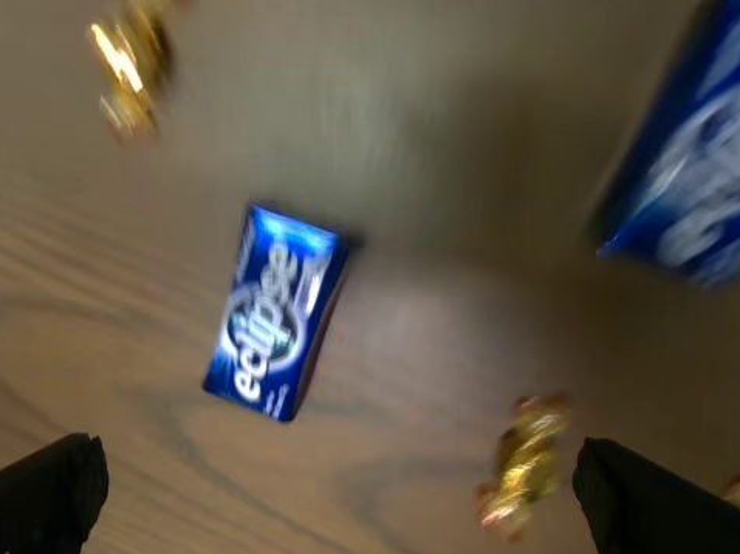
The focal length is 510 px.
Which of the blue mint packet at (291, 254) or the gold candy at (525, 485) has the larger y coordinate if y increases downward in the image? the gold candy
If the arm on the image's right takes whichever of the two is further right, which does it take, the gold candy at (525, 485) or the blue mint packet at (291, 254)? the gold candy
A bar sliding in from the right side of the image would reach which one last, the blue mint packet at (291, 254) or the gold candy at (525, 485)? the blue mint packet
